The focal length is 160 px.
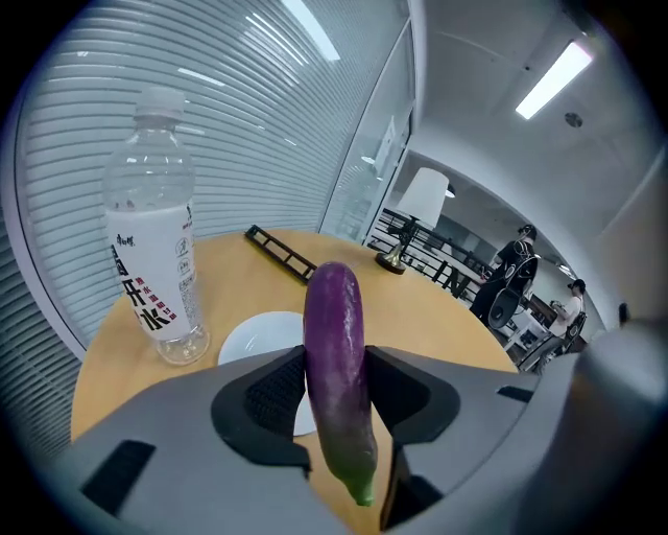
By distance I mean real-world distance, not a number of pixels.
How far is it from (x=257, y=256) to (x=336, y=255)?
0.253 m

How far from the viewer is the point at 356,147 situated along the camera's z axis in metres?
0.815

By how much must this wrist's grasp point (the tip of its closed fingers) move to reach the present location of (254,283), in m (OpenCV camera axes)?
(-0.152, -0.026, 0.159)

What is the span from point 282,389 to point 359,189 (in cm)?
142.2

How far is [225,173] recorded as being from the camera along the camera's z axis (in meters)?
0.325

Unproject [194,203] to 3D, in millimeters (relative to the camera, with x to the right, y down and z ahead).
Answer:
(-332, -157, 290)

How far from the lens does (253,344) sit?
0.167m

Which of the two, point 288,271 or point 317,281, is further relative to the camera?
point 288,271

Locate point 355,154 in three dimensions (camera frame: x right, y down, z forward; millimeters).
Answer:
(135, -711, 850)

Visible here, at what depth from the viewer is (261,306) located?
0.755 ft

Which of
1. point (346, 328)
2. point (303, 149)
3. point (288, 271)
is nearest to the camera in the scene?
point (346, 328)

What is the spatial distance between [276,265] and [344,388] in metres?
0.308

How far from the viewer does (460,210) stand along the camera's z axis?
3341mm

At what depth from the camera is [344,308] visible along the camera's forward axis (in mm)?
100

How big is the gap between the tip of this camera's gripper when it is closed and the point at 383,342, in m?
0.178

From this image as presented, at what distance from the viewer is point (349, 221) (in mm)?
1441

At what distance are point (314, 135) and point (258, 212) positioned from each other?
1.253 ft

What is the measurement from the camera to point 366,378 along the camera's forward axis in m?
0.083

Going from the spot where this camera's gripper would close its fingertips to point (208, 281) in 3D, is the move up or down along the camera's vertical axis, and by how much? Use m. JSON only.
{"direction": "up", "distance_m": 0.032}

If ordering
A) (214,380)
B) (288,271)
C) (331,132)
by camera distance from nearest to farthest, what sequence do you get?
(214,380), (288,271), (331,132)

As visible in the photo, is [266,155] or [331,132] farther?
[331,132]

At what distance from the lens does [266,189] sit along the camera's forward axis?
1.558ft

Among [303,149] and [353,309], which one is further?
[303,149]

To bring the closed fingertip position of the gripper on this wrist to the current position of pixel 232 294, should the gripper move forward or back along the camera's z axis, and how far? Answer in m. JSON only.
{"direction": "forward", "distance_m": 0.117}

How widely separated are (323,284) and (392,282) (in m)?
0.429

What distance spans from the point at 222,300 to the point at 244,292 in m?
0.040

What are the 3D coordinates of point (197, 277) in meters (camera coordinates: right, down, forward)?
(-0.233, 0.015, 0.223)
